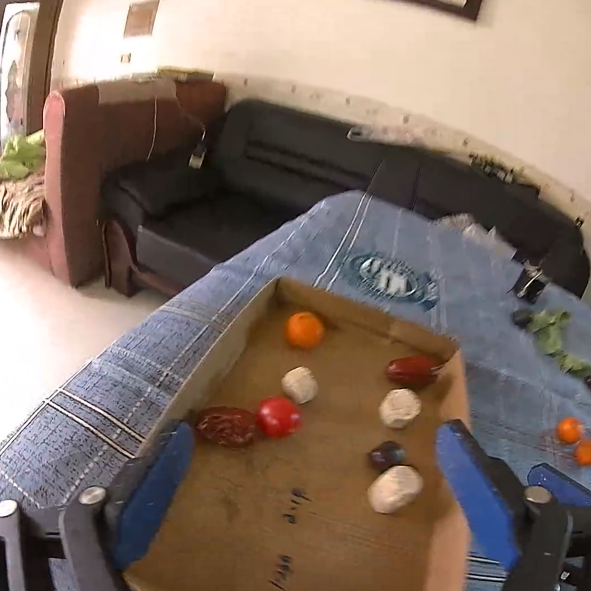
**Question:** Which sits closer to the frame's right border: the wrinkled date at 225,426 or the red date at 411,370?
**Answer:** The red date

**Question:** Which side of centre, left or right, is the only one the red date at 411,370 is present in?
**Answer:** Right

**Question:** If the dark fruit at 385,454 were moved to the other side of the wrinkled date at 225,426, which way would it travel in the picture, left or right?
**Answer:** Left

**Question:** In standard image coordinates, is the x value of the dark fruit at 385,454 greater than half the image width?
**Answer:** Yes

